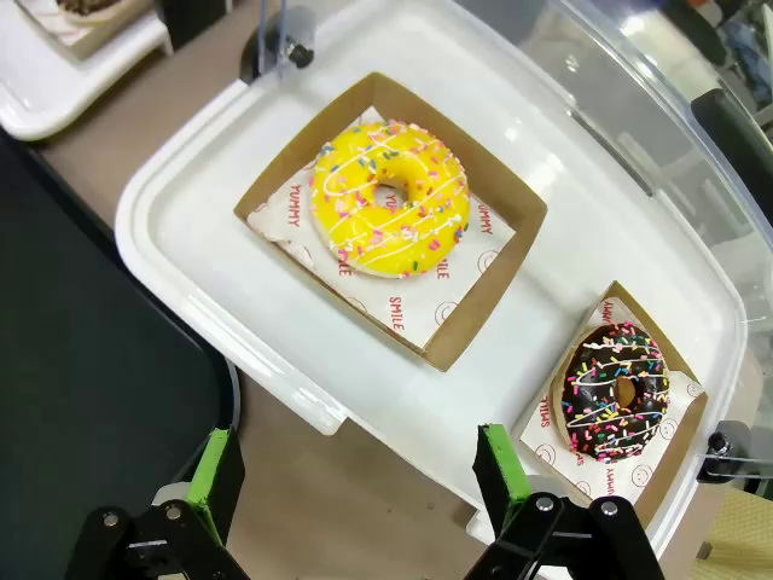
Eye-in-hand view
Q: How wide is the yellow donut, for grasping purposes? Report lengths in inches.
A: My estimate is 3.5 inches.
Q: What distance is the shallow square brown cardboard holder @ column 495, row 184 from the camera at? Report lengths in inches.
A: About 10.3 inches.
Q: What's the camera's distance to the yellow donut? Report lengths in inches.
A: That's 9.0 inches.
